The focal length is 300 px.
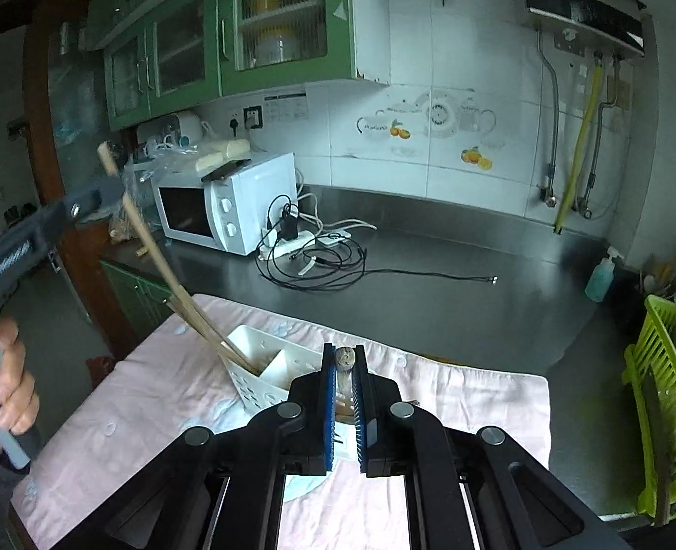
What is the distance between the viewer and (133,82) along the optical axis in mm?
740

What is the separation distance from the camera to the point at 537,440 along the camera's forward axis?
331mm

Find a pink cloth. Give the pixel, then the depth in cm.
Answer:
[437,395], 43.3 cm

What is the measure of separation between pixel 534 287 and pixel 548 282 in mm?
76

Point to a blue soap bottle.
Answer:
[601, 279]

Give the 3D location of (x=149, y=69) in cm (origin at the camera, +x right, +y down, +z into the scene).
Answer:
(-62.1, -67.9, 65.2)

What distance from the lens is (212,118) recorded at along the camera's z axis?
3.366 ft

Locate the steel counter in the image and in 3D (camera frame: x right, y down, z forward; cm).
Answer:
[437, 298], at (23.4, 5.5, 67.1)

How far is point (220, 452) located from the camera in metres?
0.06

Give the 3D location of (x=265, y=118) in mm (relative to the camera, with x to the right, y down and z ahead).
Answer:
(-267, -577, 962)

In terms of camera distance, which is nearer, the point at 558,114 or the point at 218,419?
the point at 218,419

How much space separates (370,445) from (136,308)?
50.55 inches

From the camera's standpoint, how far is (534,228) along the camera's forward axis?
2.542 feet

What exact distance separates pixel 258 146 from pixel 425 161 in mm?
624

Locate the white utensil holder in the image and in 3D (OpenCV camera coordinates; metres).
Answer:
(264, 375), at (-0.090, 0.122, 0.339)

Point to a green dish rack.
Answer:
(658, 385)

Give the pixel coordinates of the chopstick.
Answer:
(165,271)

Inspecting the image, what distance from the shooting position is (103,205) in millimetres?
136

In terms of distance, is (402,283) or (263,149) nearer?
(402,283)

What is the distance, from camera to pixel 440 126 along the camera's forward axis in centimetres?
76.5

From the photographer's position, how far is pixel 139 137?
102.9 centimetres

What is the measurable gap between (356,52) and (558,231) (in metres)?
0.77

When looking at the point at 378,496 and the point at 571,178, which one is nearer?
the point at 378,496
